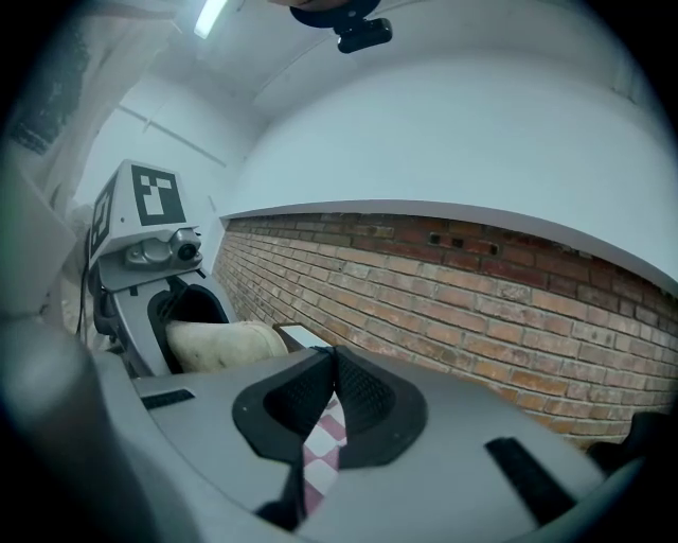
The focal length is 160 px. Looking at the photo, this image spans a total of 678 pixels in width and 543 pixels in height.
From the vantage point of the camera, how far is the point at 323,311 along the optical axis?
66.9 cm

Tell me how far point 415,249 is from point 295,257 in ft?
2.011

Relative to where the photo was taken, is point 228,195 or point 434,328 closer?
point 434,328

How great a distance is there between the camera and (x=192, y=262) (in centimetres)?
12.6

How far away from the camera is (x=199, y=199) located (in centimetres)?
150.2

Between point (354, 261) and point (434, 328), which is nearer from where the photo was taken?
point (434, 328)

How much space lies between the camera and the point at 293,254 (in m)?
0.874

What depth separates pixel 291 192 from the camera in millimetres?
801

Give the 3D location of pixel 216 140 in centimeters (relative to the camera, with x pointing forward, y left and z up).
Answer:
(142.5, 159.4, 167.3)

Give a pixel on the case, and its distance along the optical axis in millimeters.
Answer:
(221, 345), 71 millimeters

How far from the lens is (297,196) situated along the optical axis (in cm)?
75.9

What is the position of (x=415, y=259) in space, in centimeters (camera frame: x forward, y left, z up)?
(52.0, -26.1, 3.6)

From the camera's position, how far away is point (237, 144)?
1.652 metres

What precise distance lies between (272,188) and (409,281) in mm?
1002

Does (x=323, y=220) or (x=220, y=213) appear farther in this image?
(x=220, y=213)

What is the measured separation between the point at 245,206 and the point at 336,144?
0.912m

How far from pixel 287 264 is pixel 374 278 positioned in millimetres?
521

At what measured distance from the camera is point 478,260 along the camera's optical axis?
1.332 feet
